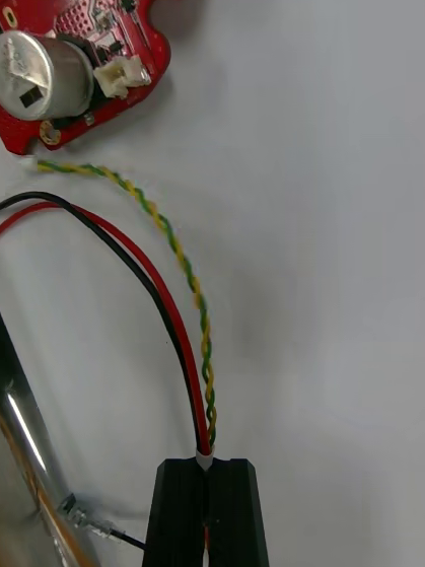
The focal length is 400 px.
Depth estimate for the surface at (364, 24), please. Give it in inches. Roughly 3.4 inches.
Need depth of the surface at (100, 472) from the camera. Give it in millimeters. It's roughly 144 millimeters from the lens.
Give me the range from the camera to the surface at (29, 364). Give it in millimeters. Its depth is about 130 millimeters.
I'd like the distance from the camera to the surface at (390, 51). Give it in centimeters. The camera is 8.8 centimeters from the surface at (390, 51).
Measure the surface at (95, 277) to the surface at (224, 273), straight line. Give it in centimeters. About 3.8 centimeters apart.
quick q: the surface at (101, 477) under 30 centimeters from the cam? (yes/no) Yes.
